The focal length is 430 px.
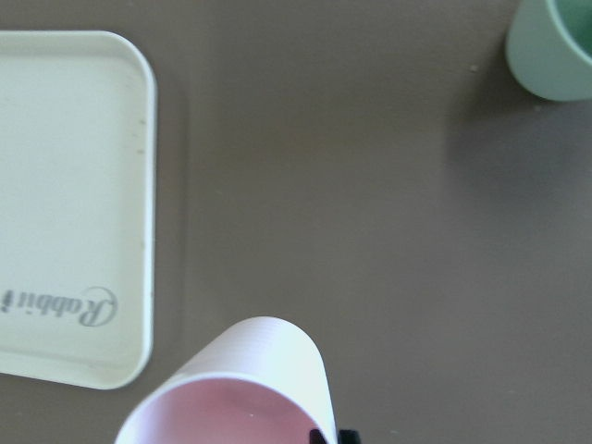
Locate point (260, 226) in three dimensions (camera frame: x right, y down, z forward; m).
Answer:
(-0.022, 0.003, 0.258)

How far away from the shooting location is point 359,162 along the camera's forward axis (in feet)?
0.804

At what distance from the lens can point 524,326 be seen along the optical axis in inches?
9.30

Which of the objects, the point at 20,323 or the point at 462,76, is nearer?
the point at 462,76

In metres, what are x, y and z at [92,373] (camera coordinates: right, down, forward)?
(-0.136, 0.101, 0.283)

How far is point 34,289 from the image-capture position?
0.288 meters

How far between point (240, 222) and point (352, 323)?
90 mm

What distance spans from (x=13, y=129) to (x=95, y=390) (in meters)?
0.182

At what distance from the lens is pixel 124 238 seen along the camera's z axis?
27.3 centimetres

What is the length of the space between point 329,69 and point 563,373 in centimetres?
21.3

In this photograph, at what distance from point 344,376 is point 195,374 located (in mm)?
137

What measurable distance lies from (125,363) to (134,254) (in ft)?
0.240

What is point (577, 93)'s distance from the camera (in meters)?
0.196

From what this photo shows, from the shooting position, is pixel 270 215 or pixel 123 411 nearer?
pixel 270 215

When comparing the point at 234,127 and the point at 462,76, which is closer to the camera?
the point at 462,76

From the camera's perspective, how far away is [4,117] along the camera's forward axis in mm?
281

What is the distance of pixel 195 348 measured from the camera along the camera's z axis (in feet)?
0.894

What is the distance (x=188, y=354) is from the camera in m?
0.273

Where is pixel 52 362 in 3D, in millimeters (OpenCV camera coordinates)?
(-166, 96, 289)

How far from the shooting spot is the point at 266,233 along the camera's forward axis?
0.258 meters

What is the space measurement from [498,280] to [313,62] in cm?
16.1
